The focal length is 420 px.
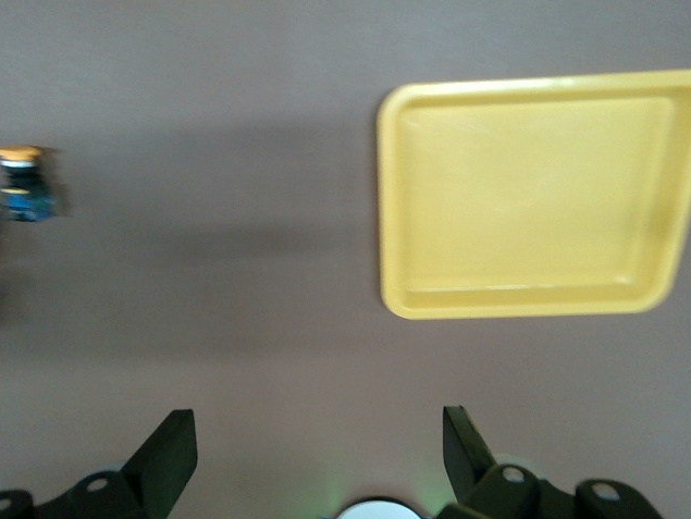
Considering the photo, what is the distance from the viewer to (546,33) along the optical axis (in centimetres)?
41.2

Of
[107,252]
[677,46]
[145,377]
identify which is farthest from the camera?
[145,377]

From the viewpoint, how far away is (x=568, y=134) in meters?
0.447

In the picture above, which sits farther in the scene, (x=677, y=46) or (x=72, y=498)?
(x=677, y=46)

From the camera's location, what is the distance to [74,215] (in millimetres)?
500

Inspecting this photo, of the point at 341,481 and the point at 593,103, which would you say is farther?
the point at 341,481

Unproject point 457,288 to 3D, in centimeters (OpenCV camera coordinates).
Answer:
(13.9, 3.6, 52.0)

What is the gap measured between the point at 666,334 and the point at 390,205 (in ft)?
1.322

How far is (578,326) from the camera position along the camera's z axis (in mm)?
534

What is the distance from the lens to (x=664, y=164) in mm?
451

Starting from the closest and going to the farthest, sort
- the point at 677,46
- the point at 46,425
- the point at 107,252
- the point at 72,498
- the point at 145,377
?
the point at 72,498 → the point at 677,46 → the point at 107,252 → the point at 145,377 → the point at 46,425

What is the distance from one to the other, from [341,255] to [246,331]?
0.542 ft

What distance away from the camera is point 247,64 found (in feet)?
1.420

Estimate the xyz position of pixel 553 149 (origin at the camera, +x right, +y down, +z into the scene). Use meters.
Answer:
(0.225, -0.119, 0.454)

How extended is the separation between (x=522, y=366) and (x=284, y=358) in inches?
12.57

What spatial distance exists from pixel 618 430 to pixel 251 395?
526mm

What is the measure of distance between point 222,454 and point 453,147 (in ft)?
1.793

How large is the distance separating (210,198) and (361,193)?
17.5 centimetres

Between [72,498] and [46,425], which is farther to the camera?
[46,425]

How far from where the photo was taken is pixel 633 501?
3.60 inches

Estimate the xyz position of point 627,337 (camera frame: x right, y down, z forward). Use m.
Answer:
(0.364, 0.101, 0.537)

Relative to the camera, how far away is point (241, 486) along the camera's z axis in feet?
2.165

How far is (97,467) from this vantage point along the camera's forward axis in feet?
2.145
